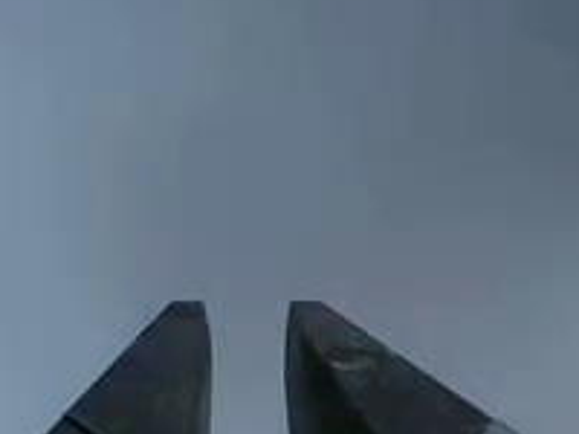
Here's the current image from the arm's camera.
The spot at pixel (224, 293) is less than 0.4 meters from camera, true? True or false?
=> True
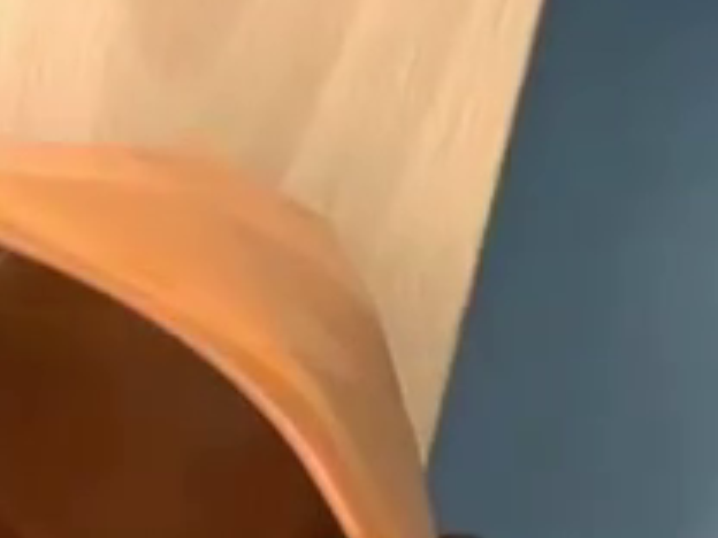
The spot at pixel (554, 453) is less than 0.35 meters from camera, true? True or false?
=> True
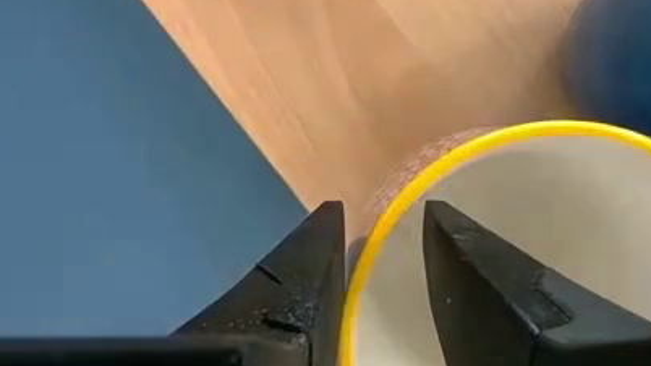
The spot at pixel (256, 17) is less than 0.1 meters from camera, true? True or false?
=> False
